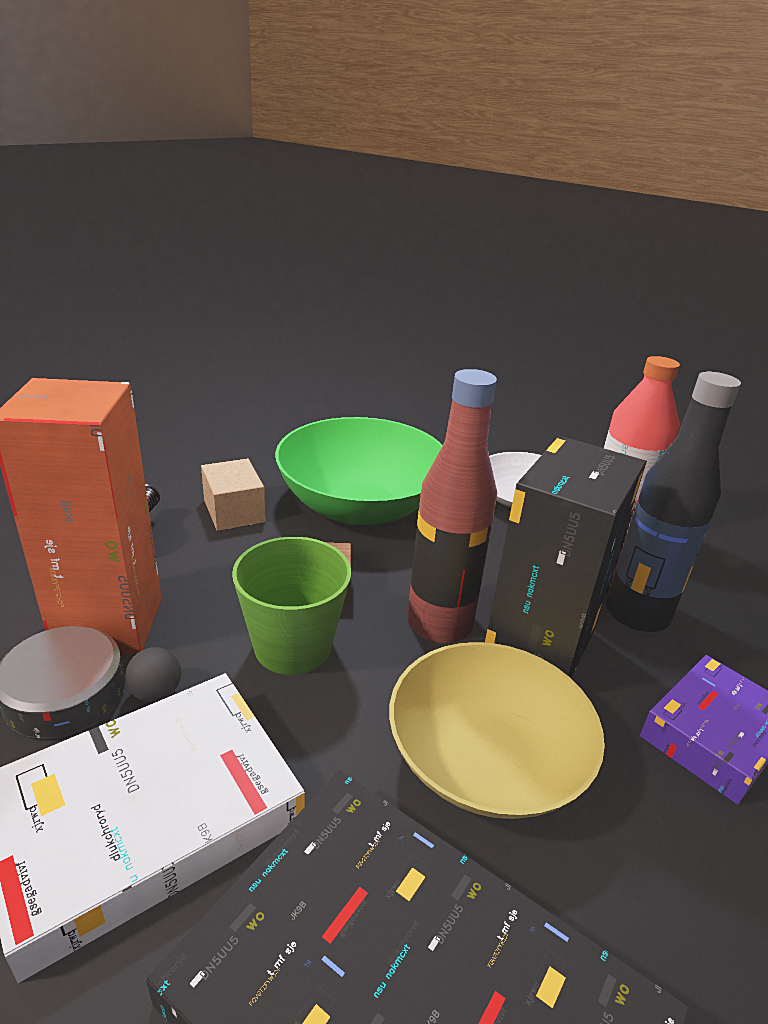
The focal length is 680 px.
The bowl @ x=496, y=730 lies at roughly 51 cm from the camera.
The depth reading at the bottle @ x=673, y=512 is 55 cm.
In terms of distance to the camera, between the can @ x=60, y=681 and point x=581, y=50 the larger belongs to point x=581, y=50.
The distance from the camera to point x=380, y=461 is 81 cm.
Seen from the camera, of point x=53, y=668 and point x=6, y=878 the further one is point x=53, y=668.
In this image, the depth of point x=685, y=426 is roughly 54 cm.
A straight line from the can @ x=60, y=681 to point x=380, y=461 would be 44 cm long.
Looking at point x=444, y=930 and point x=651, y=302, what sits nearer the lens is point x=444, y=930.
